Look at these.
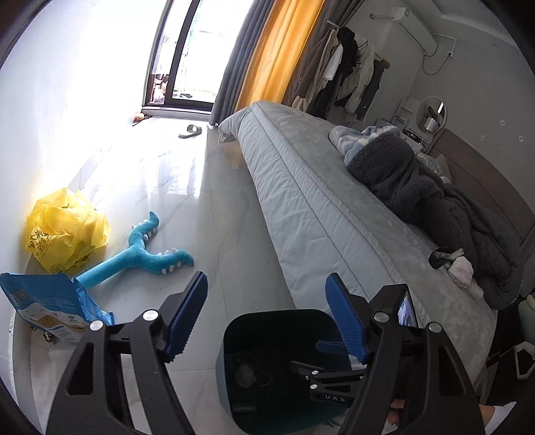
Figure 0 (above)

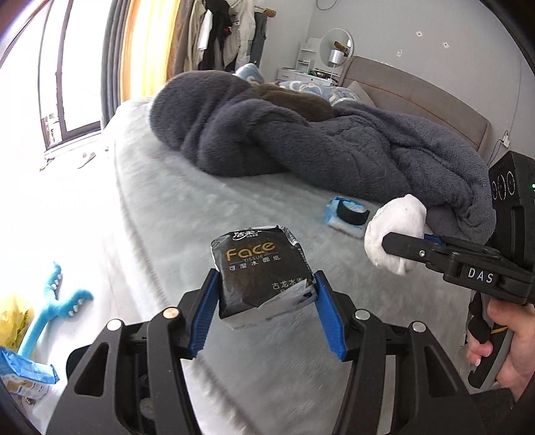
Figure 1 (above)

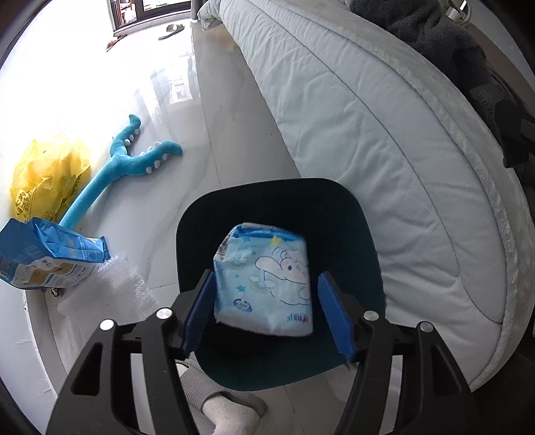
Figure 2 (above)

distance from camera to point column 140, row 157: 47.2 centimeters.
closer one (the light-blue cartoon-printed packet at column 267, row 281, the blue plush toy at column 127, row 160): The light-blue cartoon-printed packet.
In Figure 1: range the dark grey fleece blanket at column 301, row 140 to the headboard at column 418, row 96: 179.3 centimeters.
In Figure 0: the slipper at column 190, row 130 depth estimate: 144.5 centimeters.
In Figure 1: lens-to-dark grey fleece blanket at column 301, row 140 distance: 29.3 centimeters.
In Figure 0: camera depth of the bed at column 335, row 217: 40.2 centimeters.
